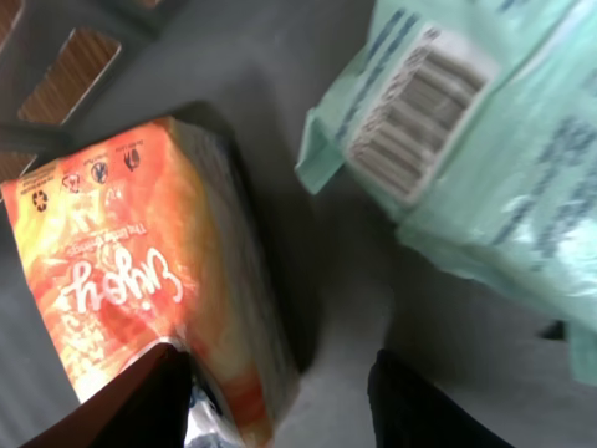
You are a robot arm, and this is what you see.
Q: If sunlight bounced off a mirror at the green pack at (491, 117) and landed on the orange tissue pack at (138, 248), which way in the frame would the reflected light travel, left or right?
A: left
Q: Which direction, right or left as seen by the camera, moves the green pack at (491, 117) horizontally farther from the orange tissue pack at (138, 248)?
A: right
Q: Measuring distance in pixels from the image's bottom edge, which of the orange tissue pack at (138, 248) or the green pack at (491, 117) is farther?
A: the green pack
